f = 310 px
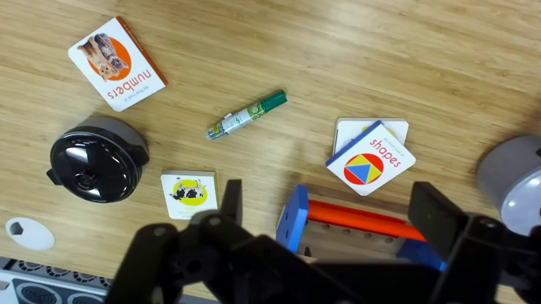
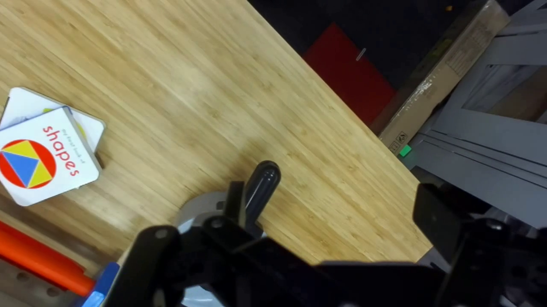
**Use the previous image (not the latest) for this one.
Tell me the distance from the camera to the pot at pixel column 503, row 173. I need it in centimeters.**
43.3

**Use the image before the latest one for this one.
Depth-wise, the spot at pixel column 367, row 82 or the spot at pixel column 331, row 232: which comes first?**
spot at pixel column 367, row 82

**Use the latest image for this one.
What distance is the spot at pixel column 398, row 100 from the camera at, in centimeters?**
143.6

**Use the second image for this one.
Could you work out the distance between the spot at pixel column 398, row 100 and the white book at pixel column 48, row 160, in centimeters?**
138.1

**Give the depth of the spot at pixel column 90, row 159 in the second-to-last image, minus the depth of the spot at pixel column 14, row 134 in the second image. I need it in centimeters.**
8.7

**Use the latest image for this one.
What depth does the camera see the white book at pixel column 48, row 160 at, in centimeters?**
36.2

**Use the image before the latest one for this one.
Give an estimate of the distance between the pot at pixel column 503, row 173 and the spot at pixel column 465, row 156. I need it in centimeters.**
6.1

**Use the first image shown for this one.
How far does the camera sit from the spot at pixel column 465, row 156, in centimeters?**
48.6

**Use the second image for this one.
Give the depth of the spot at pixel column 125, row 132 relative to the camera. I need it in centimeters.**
39.2

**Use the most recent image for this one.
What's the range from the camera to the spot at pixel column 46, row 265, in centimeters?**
37.6

